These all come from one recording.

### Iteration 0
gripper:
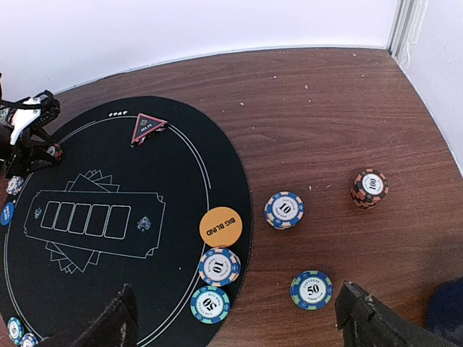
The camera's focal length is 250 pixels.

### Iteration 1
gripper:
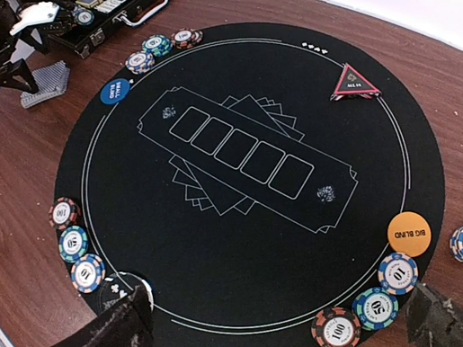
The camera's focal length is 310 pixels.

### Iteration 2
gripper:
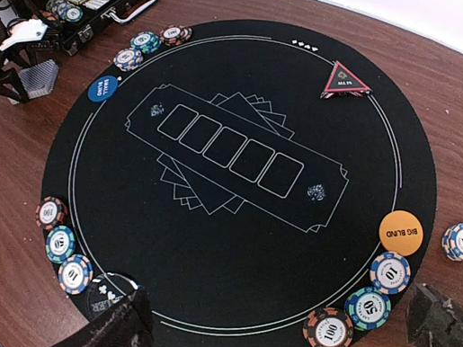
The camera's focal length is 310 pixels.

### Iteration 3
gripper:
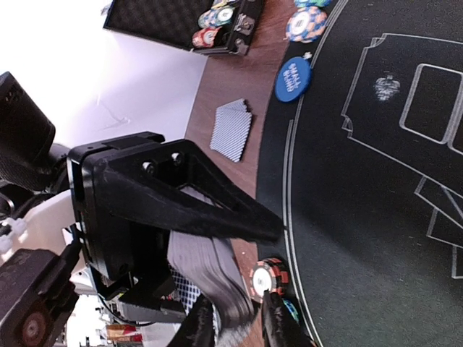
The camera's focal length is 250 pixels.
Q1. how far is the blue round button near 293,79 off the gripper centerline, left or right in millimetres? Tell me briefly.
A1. Should be 54 mm right.

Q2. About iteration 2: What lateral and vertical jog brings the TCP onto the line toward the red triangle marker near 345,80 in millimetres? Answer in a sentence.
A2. You'd go 85 mm right and 12 mm up.

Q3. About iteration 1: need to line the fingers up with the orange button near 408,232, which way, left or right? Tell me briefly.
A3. Right!

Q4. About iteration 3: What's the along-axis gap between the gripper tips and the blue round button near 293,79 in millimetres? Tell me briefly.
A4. About 177 mm.

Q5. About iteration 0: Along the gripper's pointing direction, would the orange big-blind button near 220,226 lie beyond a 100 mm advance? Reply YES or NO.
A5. YES.

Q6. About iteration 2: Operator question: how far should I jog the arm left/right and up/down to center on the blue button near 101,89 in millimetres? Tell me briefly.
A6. Roughly 254 mm left and 9 mm up.

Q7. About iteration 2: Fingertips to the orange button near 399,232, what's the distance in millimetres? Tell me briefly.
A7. My estimate: 229 mm.

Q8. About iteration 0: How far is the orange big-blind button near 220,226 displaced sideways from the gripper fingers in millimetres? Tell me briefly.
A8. Roughly 18 mm left.

